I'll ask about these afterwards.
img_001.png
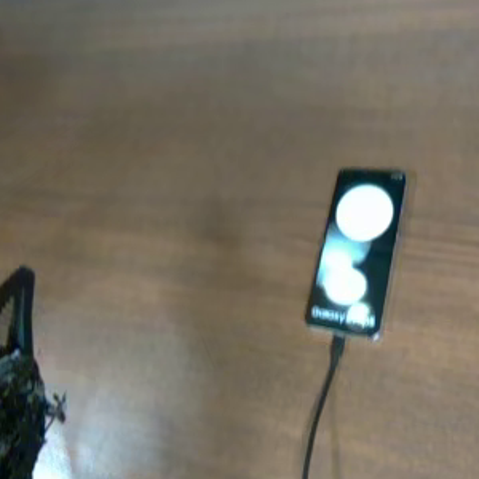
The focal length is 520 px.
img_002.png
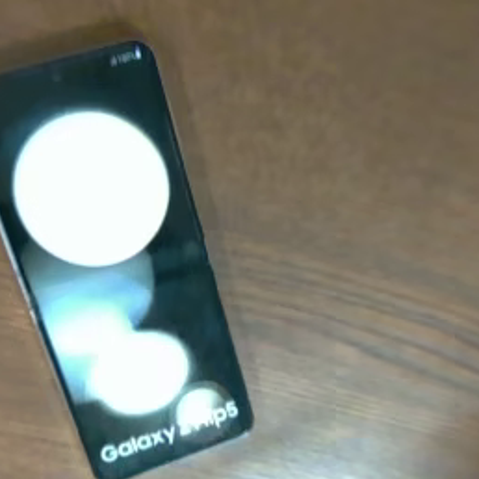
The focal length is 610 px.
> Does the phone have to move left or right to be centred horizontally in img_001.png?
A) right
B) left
B
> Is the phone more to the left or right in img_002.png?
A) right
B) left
B
